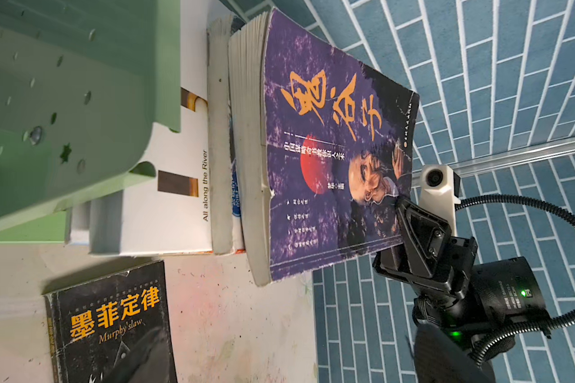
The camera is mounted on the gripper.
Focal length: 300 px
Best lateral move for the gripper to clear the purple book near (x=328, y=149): left.
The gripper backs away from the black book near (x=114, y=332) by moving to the right.
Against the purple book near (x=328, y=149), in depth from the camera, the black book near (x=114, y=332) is farther.
